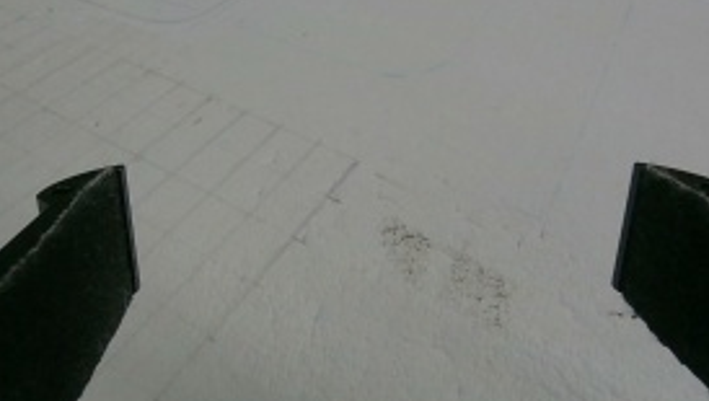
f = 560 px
From the viewpoint of this photo, the spot at pixel x=617, y=53 is 30.5 cm away.
The real-world distance between the spot at pixel x=663, y=140 and the spot at pixel x=648, y=107 is approximately 2.4 cm.
The depth of the spot at pixel x=11, y=373 is 6.3 cm.
